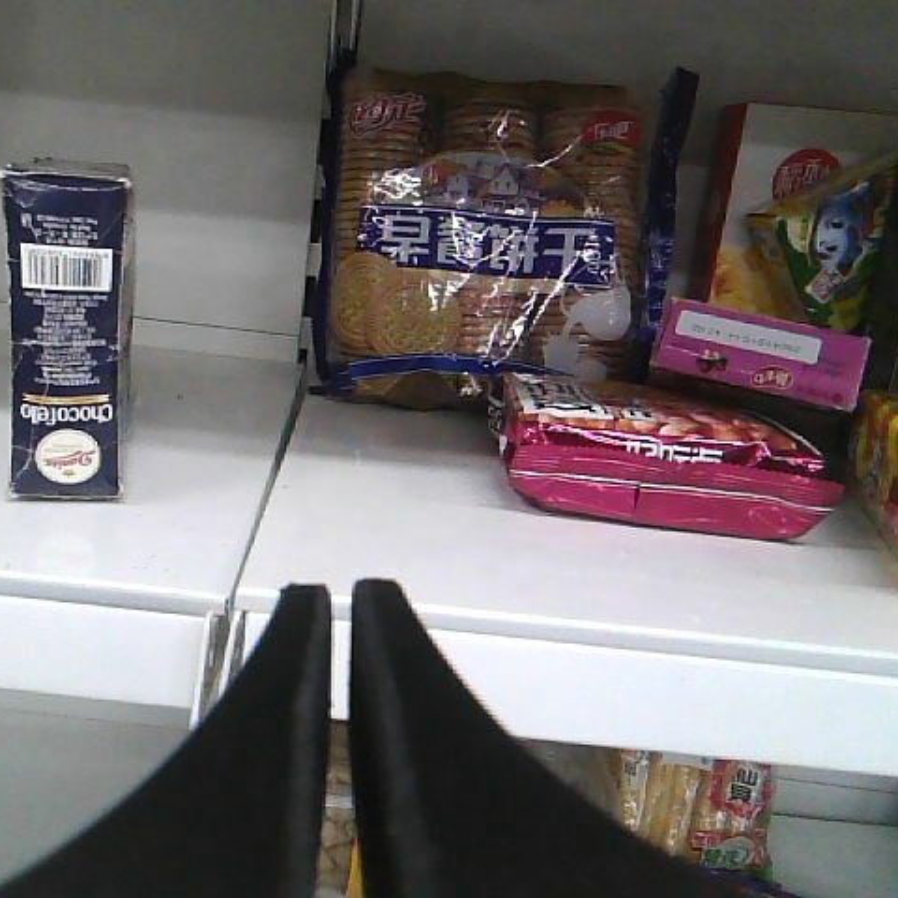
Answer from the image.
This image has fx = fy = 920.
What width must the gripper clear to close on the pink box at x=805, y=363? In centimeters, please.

3.2

